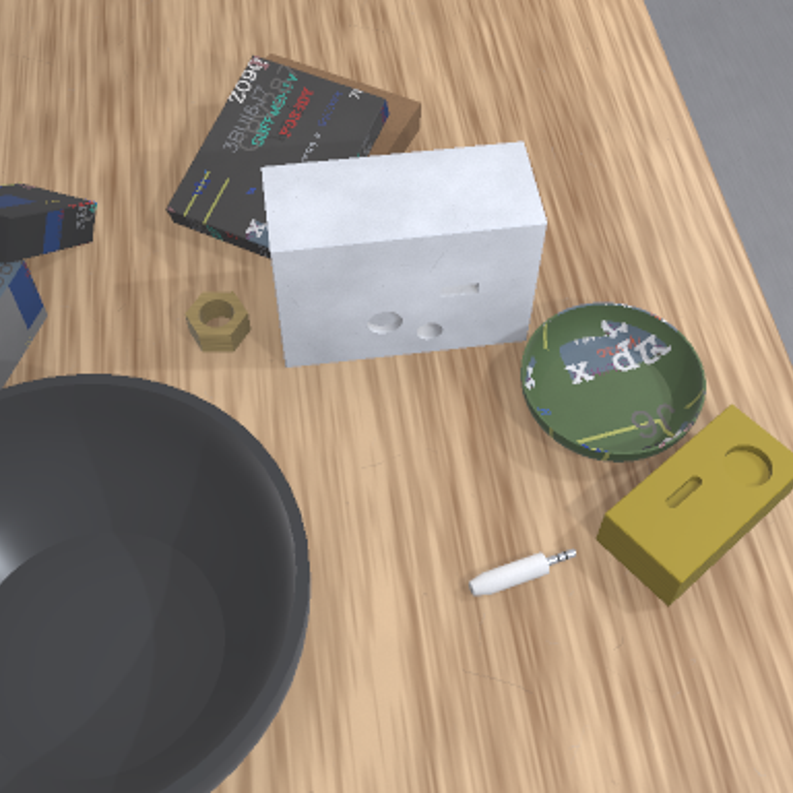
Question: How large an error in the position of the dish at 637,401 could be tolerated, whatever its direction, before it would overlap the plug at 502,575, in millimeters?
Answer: 41

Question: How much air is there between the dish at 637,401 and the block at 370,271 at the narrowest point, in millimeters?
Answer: 7

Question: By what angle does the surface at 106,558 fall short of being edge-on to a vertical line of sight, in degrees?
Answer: 90

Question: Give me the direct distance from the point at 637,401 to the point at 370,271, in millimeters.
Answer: 138

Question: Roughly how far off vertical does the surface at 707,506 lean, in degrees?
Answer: 90

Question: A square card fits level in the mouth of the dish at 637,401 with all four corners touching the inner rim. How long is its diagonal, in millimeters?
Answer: 79

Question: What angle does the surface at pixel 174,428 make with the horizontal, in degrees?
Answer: 79

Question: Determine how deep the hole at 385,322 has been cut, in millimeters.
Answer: 4

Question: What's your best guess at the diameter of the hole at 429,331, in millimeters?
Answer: 12

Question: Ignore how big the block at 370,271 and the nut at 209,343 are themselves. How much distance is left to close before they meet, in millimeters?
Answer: 14

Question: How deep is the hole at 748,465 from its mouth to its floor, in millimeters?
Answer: 5

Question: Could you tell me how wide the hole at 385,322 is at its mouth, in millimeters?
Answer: 16

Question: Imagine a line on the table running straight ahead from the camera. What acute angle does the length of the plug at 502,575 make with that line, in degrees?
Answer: 69

